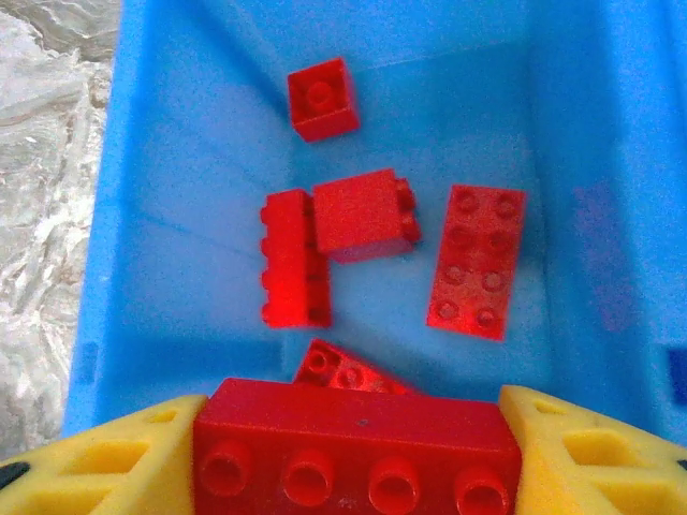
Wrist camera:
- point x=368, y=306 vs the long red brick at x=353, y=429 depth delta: 130 millimetres
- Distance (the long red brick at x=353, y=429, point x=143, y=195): 109 millimetres
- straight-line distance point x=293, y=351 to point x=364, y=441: 145 millimetres
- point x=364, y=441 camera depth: 75 millimetres
